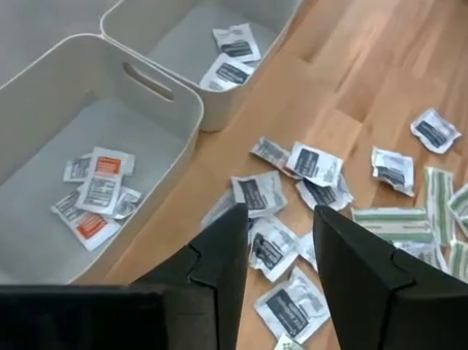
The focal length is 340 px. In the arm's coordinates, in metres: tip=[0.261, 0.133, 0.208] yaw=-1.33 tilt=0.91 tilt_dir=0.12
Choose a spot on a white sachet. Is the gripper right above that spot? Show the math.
White sachet: at (290, 308)
Going straight down, the gripper lands at: (232, 315)
Gap right in the image: about 0.051 m
Gap up in the image: about 0.007 m
Image right, in the arm's axes = (cos(yaw), sin(yaw)) = (cos(-1.33), sin(-1.33)) = (0.238, -0.971)
Image up, in the arm's axes = (-sin(yaw), cos(yaw)) = (0.971, 0.238)
Move = gap right * image right + gap up * image up = 0.051 * (0.238, -0.971) + 0.007 * (0.971, 0.238) = (0.019, -0.048) m
Target = tip + move = (0.261, 0.133) + (0.019, -0.048) = (0.280, 0.085) m
Length of the move = sqrt(0.019^2 + (-0.048)^2) = 0.052 m
Lined up (within 0.02 m)? 0.052 >= 0.02, so no
